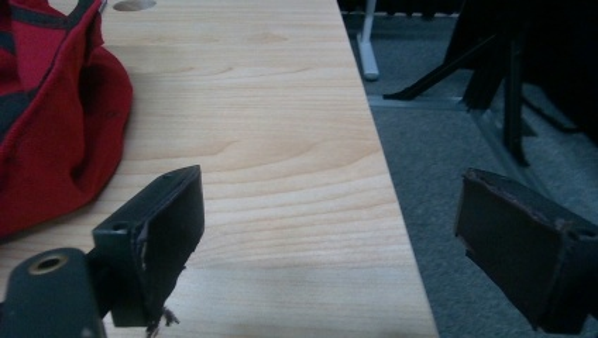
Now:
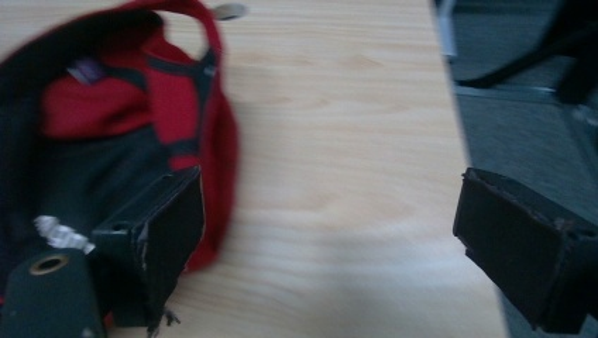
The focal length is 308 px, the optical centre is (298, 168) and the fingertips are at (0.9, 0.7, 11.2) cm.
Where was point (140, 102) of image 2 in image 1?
[10, 64]
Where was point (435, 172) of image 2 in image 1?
[342, 115]
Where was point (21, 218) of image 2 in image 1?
out of view
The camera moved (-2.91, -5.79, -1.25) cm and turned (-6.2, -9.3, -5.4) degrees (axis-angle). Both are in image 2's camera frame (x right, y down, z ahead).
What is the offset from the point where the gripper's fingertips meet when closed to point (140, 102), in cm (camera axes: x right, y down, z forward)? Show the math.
Match in image 1: (10, 64)
Lens distortion: small
Corrected for the turn = (10, 64) rotated by (6.2, 9.3, 5.4) degrees = (93, 18)
Disparity in y = 18 - 102 = -84 px
Pixels from centre = 18 - 168 = -150 px
Depth = (focal length × move down - pixels from centre × move ahead) / disparity = (308 × (-5.79) - (-150) × (-1.25)) / (-84) = (-1783.32 - 187.5) / (-84) = -1970.82 / (-84) = 23.5 cm
Right of the camera ≈ -12.2 cm
Down from the camera ≈ -5.1 cm
From the fingertips = (right, down, depth) - fingertips = (-12.2, -5.1, 23.5) - (0.9, 0.7, 11.2) = (-13.1, -5.8, 12.3) cm
Would the fingertips close on that exact spot? no
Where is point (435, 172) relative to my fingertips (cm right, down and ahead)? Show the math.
Match in image 1: (342, 115)
Lens distortion: small
Corrected for the turn = (342, 115) rotated by (6.2, 9.3, 5.4) degrees = (403, 84)
Disparity in y = 84 - 172 = -88 px
Pixels from centre = 84 - 168 = -84 px
Depth = (focal length × move down - pixels from centre × move ahead) / disparity = (308 × (-5.79) - (-84) × (-1.25)) / (-88) = (-1783.32 - 105) / (-88) = -1888.32 / (-88) = 21.5 cm
Right of the camera = (x - centre x) × depth / focal length = (435 - 298) × 21.5 / 308 = 9.6 cm
Down from the camera = (y - centre y) × depth / focal length = (172 - 168) × 21.5 / 308 = 0.3 cm
From the fingertips = (right, down, depth) - fingertips = (9.6, 0.3, 21.5) - (0.9, 0.7, 11.2) = (8.7, -0.4, 10.3) cm
Would the fingertips close on that exact spot? no
